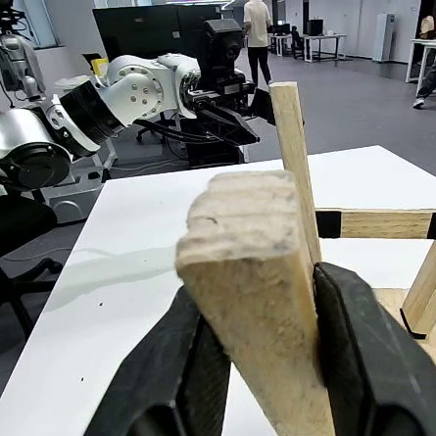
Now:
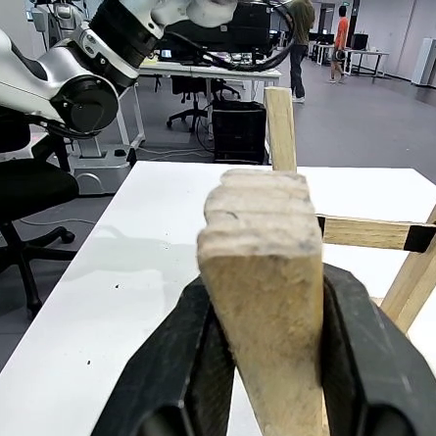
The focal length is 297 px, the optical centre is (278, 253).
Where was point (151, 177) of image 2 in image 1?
[124, 194]
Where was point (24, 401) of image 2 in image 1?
[27, 425]
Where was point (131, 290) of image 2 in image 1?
[117, 305]
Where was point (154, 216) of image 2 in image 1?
[130, 231]
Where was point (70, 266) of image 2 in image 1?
[52, 294]
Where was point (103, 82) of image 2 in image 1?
moved
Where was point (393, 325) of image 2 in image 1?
on the gripper
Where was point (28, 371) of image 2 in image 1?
[28, 397]
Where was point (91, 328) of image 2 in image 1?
[83, 347]
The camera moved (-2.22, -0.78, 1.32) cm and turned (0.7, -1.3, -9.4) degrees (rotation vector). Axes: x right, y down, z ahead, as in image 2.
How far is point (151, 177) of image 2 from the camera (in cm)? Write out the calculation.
In image 1: (124, 194)
Lens distortion: small
With the camera's turn undone = (124, 194) rotated by (-0.7, 1.3, 9.4) degrees = (144, 175)
Disparity in x = 144 − 151 = -7 px, too small to triangulate
Depth ≈ 62.3 cm
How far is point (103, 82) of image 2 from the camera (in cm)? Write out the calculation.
In image 1: it moved, so can't triangulate
Depth ≈ 31.6 cm
